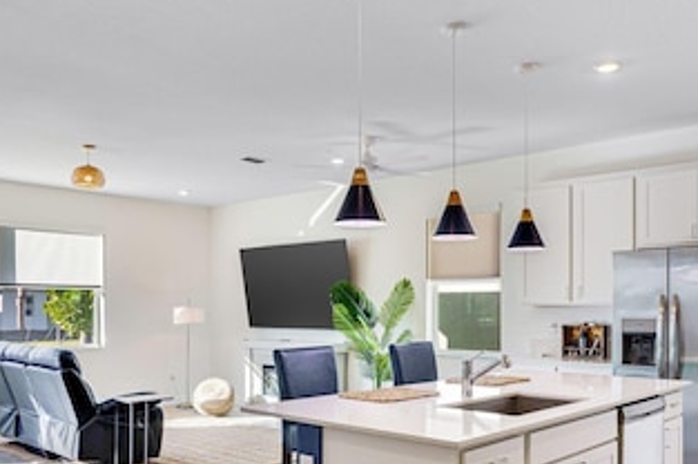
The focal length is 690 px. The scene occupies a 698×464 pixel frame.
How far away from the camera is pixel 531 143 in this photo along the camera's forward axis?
6.29 meters

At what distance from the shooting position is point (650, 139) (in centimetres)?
595

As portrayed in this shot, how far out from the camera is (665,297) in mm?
4923

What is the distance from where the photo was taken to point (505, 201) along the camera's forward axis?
6.80m

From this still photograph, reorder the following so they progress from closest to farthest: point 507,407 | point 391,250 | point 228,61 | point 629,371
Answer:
point 507,407 → point 228,61 → point 629,371 → point 391,250

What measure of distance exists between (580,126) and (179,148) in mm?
3448

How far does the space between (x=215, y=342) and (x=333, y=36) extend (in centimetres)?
679

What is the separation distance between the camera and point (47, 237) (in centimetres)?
828

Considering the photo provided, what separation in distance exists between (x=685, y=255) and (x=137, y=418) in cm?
439

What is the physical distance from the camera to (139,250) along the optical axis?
9.16 meters

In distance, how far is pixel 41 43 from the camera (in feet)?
12.8

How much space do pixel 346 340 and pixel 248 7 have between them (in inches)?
197

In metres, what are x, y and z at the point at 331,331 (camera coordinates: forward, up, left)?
(8.29, -1.21, 0.22)

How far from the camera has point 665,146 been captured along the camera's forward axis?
586cm

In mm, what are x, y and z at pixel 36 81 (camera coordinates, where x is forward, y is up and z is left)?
(4518, 931, 1972)

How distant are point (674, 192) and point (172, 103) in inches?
150

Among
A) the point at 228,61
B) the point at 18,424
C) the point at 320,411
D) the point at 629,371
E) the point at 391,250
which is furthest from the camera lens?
the point at 391,250

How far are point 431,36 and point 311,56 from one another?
28.6 inches

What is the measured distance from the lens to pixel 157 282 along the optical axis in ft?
30.6

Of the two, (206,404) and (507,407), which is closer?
(507,407)

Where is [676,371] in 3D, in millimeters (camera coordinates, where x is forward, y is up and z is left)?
(4770, -980, -2284)

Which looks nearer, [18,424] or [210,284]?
[18,424]

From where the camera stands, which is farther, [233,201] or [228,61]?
[233,201]
